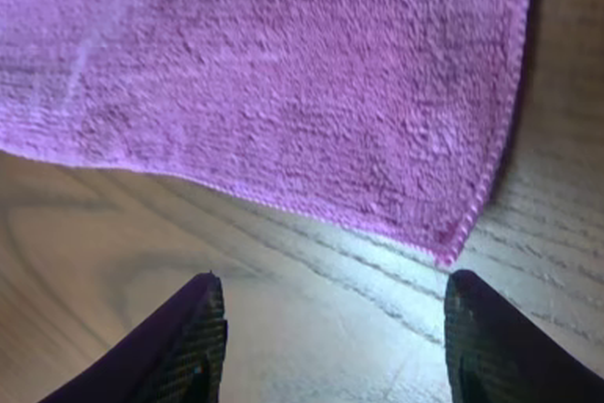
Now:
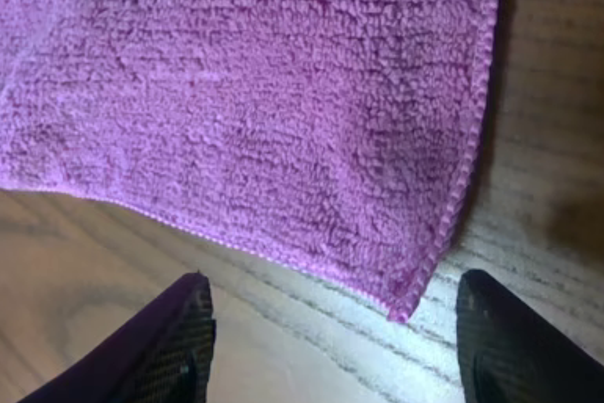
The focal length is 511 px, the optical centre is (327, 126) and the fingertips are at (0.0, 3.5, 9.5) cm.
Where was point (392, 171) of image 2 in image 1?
[436, 137]
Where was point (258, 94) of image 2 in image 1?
[313, 73]
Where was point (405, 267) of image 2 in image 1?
[449, 219]
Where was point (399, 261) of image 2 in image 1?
[443, 215]
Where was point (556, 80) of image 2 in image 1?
[580, 56]
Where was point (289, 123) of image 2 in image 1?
[341, 97]
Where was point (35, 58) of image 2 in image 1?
[105, 45]
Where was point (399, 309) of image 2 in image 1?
[446, 254]
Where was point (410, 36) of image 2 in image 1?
[453, 19]
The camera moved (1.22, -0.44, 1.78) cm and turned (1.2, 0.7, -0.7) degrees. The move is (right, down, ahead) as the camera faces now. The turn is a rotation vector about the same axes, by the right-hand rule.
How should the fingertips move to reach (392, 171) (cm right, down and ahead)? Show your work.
Match in image 1: (436, 137)
Lens distortion: small
Without the rotation = (436, 137) rotated by (-1.2, -0.7, 0.7) degrees = (429, 149)
Shift in x = 429 - 392 = 37 px
Pixels from centre = 429 - 327 = 102 px
Depth = (focal length × move right - pixels from centre × move ahead) / shift = (511 × 1.22 - 102 × 1.78) / 37 = (623.42 - 181.56) / 37 = 441.86 / 37 = 11.9 cm
Right of the camera = (x - centre x) × depth / focal length = (392 - 327) × 11.9 / 511 = 1.5 cm
Down from the camera = (y - centre y) × depth / focal length = (171 - 126) × 11.9 / 511 = 1.0 cm
From the fingertips = (right, down, depth) - fingertips = (1.5, 1.0, 11.9) - (0.0, 3.5, 9.5) = (1.5, -2.5, 2.4) cm
Between the fingers? no
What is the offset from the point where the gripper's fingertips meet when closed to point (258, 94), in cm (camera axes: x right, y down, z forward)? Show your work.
Match in image 1: (313, 73)
Lens distortion: small
Without the rotation = (313, 73) rotated by (-1.2, -0.7, 0.7) degrees = (307, 84)
Shift in x = 307 - 258 = 49 px
Pixels from centre = 307 - 327 = -20 px
Depth = (focal length × move right - pixels from centre × move ahead) / shift = (511 × 1.22 - (-20) × 1.78) / 49 = (623.42 - (-35.6)) / 49 = 659.02 / 49 = 13.4 cm
Right of the camera = (x - centre x) × depth / focal length = (258 - 327) × 13.4 / 511 = -1.8 cm
Down from the camera = (y - centre y) × depth / focal length = (94 - 126) × 13.4 / 511 = -0.8 cm
From the fingertips = (right, down, depth) - fingertips = (-1.8, -0.8, 13.4) - (0.0, 3.5, 9.5) = (-1.8, -4.3, 3.9) cm
Between the fingers? no
